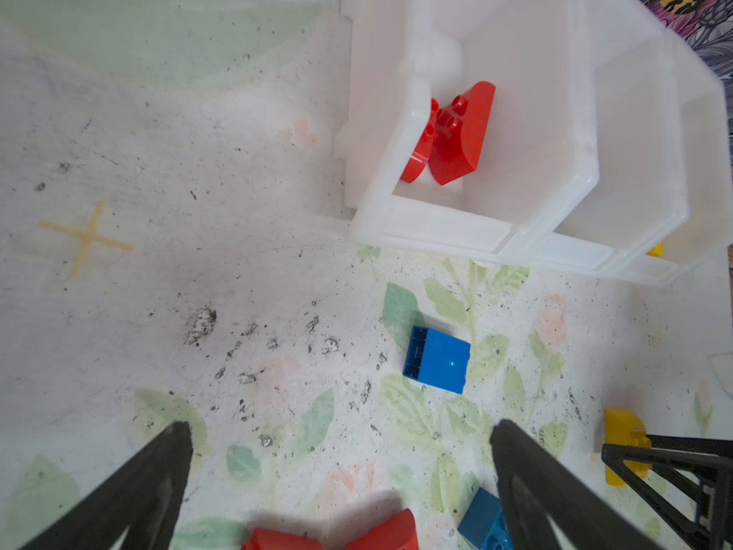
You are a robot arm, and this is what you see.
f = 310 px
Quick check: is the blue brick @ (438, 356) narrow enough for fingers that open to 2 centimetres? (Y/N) N
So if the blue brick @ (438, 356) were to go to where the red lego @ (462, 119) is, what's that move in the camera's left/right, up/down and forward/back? Right by 2 centimetres, up by 14 centimetres, forward by 0 centimetres
